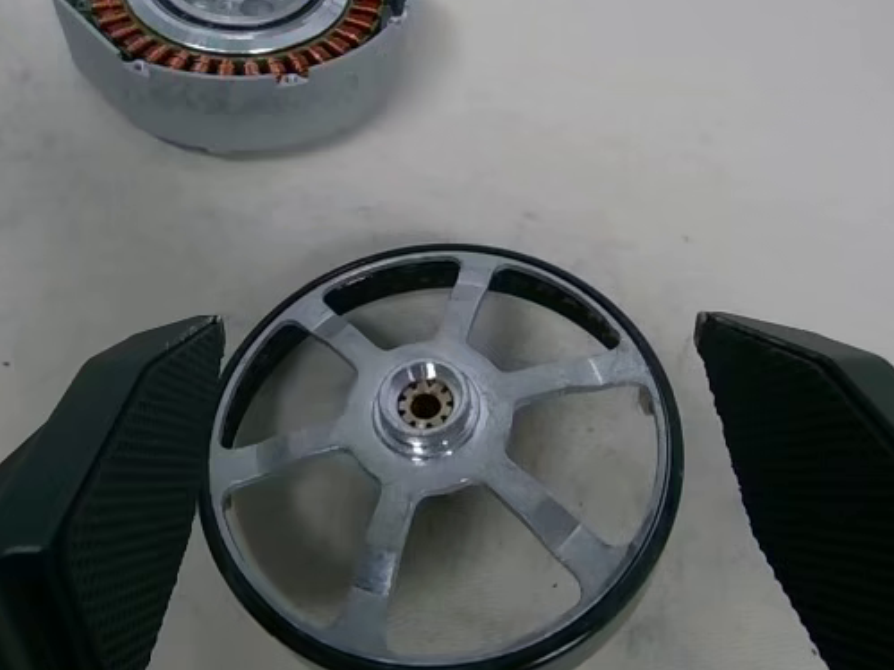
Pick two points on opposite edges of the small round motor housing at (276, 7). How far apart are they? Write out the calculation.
Real size ≈ 8.8 cm
Endpoints: (56, 7), (405, 7)
Size in pixels = 405 − 56 = 349 px
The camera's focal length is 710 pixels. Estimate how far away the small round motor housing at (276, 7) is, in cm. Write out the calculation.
Distance = focal length × real size ÷ size in pixels = 710 × 8.8 ÷ 349 = 17.9 cm
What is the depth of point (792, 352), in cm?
8.0
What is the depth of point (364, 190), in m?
0.17
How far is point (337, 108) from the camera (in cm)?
17.6
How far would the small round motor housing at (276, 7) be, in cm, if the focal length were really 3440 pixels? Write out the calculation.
Distance = focal length × real size ÷ size in pixels = 3440 × 8.8 ÷ 349 = 86.7 cm
